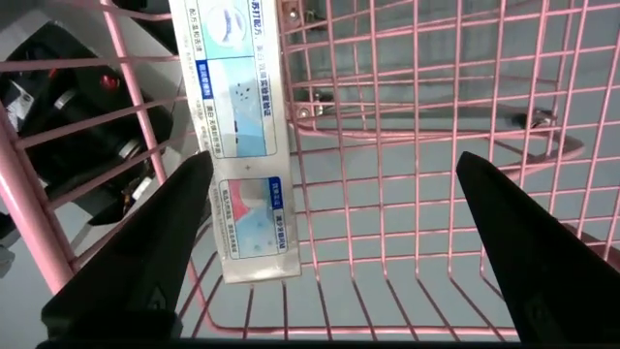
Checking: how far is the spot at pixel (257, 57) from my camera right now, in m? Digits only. 0.134
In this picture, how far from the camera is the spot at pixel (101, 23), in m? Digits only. 0.569
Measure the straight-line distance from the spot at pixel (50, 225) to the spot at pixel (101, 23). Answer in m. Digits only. 0.619
